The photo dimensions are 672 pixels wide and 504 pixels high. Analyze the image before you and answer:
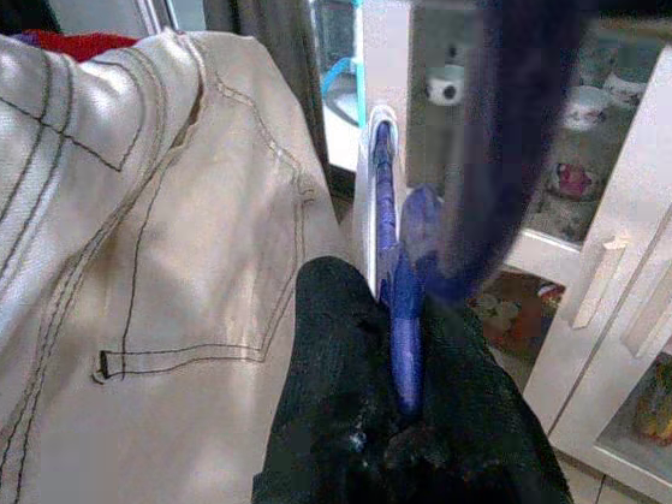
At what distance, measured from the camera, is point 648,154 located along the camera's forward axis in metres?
0.45

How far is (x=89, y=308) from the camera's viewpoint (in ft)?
0.51

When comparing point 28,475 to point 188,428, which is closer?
point 28,475

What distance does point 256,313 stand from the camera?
0.26 metres

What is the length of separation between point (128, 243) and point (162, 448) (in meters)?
0.08

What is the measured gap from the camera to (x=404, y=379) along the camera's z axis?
0.07 m

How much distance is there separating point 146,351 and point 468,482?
5.82 inches

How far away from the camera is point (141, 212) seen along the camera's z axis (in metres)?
0.18

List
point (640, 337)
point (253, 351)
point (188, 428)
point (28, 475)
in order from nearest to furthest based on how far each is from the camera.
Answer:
point (28, 475) < point (188, 428) < point (253, 351) < point (640, 337)

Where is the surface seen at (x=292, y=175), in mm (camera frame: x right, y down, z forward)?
(-26, -47, 299)

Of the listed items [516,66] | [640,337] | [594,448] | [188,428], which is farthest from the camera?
[594,448]

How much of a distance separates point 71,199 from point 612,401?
0.73m

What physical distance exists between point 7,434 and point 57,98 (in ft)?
0.30

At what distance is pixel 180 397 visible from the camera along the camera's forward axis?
195 mm

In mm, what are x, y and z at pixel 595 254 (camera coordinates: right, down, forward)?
(291, 3, 537)

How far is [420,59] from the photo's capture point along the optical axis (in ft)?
1.93

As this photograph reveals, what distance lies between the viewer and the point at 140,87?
0.17 meters

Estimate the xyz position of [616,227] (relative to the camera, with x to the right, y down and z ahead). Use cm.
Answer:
(30.0, -2.6, 51.1)

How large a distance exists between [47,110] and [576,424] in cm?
81.0

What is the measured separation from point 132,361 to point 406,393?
136mm

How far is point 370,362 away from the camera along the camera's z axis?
2.55 inches

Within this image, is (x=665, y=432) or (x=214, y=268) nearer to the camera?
(x=214, y=268)
